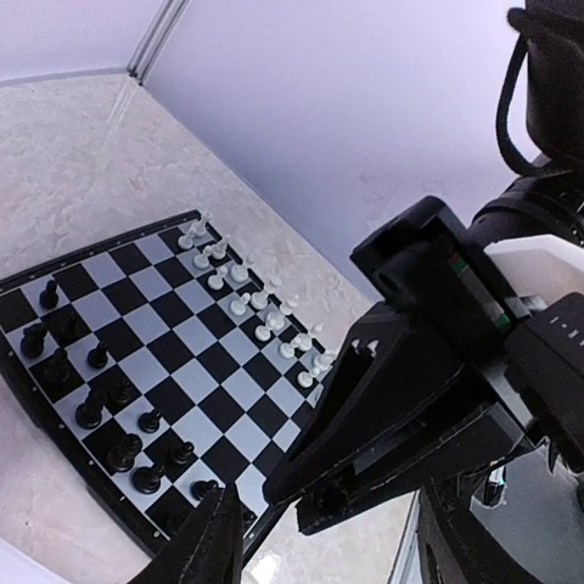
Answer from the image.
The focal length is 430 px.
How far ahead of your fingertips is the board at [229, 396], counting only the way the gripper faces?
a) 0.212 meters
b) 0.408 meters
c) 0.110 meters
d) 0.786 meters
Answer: a
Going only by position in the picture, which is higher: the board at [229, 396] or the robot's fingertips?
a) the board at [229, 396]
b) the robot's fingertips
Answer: a
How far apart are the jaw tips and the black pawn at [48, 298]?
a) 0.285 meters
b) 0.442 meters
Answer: a
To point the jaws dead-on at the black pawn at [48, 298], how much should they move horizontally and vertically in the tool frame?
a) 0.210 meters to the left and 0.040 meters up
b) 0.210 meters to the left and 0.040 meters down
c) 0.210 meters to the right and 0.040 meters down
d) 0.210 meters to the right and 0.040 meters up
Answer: b
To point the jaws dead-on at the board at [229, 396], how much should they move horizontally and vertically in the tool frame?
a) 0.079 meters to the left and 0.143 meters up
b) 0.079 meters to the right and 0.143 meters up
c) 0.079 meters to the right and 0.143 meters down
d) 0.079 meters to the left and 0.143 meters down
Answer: d
